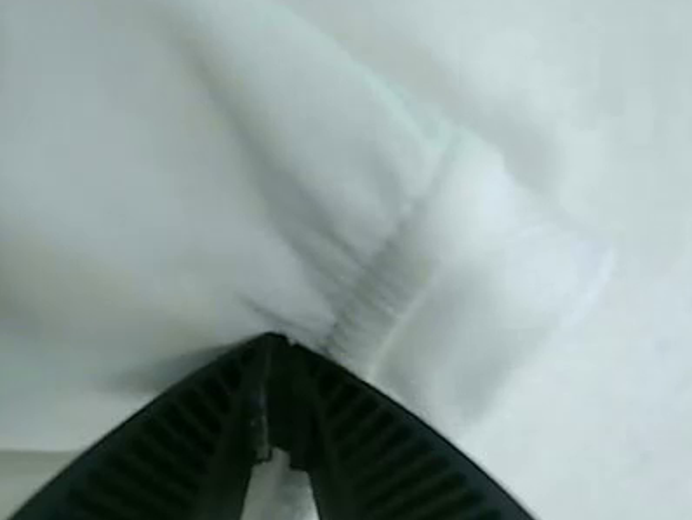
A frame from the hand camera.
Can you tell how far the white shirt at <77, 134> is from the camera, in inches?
About 4.6 in from the camera.

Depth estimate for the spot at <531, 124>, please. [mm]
127 mm, roughly.

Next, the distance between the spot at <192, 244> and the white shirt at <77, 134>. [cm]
approx 2.3 cm

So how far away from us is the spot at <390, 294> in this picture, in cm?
Around 12.8 cm.

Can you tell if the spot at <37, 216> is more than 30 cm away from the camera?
no

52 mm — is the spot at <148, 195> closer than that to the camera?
no

